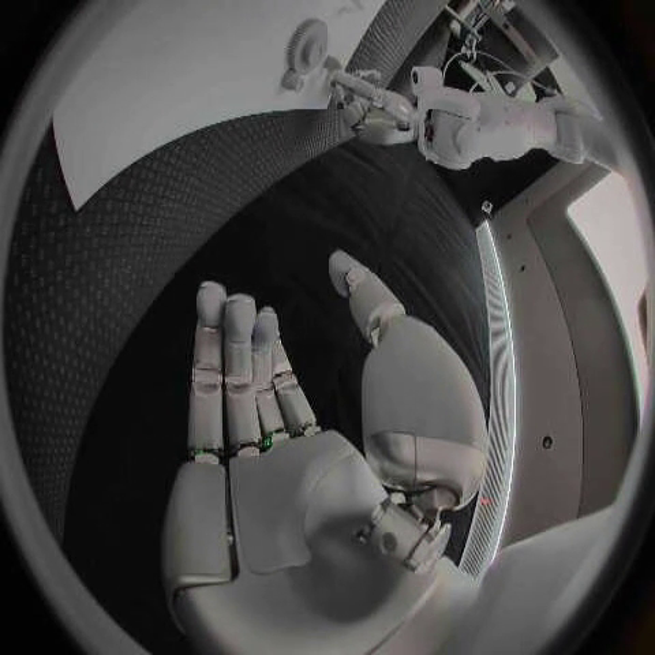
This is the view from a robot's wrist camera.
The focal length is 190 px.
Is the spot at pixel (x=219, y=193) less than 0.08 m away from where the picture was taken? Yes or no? No
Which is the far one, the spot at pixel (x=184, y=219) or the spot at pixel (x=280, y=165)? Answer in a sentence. Comparing the spot at pixel (x=280, y=165) and the spot at pixel (x=184, y=219), the more distant object is the spot at pixel (x=280, y=165).
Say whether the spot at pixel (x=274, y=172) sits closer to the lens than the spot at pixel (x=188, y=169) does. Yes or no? No
